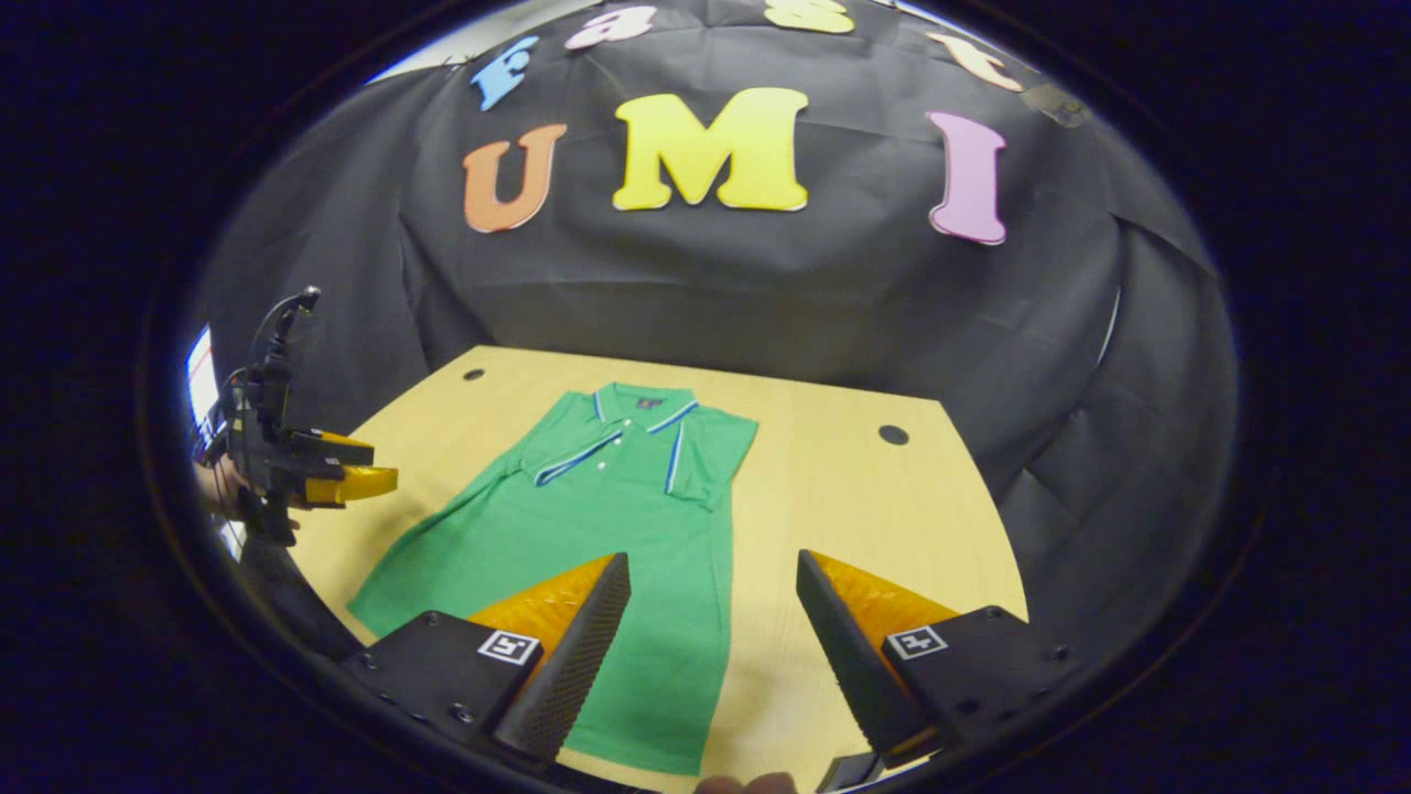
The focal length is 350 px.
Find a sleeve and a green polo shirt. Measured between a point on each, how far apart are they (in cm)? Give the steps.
Sleeve: pixel (712, 433), depth ≈ 50.8 cm
Green polo shirt: pixel (610, 483), depth ≈ 41.1 cm
Offset across the image ≈ 14.1 cm
Depth offset = 50.8 − 41.1 = 9.7 cm
Straight-line distance = √(offset across the image² + depth offset²) = √(14.1² + 9.7²) = 17.1 cm
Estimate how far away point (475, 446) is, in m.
0.459
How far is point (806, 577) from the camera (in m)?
0.124
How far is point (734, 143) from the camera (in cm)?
42.6
